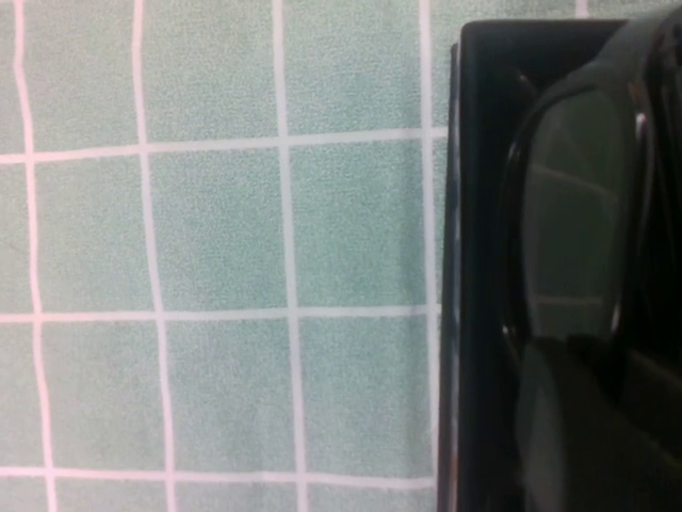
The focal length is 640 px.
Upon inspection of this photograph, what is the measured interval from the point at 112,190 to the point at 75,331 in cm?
4.3

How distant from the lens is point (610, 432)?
81mm

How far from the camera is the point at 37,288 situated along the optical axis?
19.3cm

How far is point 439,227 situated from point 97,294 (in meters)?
0.100

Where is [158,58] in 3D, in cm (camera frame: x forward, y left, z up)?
(18.0, 5.0, 5.9)

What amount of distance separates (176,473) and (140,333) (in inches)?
1.65

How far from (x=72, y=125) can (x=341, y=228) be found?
0.083m

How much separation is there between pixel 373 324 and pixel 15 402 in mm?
112

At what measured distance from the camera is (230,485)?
0.611 feet

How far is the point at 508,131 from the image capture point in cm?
13.6

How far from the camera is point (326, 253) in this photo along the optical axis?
17.8 cm

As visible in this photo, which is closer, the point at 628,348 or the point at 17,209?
the point at 628,348

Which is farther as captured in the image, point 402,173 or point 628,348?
point 402,173

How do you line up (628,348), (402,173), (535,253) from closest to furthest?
1. (628,348)
2. (535,253)
3. (402,173)

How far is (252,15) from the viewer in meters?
0.176

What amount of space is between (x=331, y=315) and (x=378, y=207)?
32mm

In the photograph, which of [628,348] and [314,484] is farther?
[314,484]

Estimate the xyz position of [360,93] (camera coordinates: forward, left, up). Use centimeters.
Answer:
(17.3, -0.6, 4.7)

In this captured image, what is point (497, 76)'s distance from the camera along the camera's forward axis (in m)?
0.136

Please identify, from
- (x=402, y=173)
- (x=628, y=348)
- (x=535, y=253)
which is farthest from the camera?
(x=402, y=173)

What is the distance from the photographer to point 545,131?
0.436 ft

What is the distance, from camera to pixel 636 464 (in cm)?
7.2

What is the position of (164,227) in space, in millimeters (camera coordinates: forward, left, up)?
(184, 49, 12)
